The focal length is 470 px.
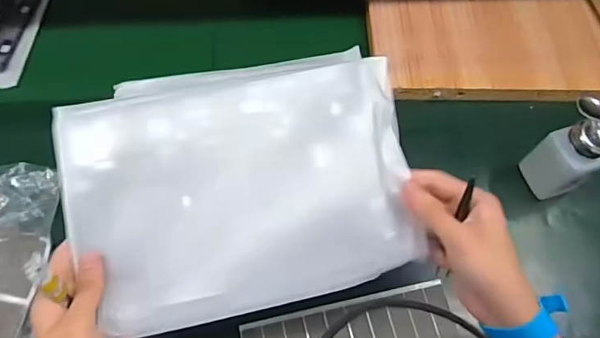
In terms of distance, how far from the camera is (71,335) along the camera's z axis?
322 millimetres

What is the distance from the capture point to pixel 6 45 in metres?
0.631

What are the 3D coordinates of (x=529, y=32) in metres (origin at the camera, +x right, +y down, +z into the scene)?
(0.311, -0.184, 0.625)

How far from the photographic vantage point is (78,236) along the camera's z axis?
362 millimetres

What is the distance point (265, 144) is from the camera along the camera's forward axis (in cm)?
39.3

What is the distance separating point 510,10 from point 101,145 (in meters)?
0.562

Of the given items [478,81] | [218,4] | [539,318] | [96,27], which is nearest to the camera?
[539,318]

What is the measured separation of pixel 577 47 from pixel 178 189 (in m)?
0.558

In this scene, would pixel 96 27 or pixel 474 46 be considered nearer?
pixel 474 46

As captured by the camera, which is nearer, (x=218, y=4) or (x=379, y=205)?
(x=379, y=205)

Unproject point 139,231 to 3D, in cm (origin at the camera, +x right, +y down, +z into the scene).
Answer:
(-12.6, 4.9, 36.7)

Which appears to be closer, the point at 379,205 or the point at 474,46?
the point at 379,205

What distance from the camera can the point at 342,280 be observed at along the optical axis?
0.380 m

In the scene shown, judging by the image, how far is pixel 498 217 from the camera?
0.362 m

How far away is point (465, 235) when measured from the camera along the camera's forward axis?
14.03 inches

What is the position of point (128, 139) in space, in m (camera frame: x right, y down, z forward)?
(-0.138, -0.024, 0.378)

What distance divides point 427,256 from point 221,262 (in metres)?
0.170

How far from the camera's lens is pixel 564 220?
1.755 feet

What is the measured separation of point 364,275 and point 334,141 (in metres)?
0.113

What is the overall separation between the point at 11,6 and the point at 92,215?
0.467m

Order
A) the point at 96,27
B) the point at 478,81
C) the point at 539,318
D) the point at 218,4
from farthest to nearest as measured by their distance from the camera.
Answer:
the point at 218,4 > the point at 96,27 > the point at 478,81 > the point at 539,318

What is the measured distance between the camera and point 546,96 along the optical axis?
596 millimetres
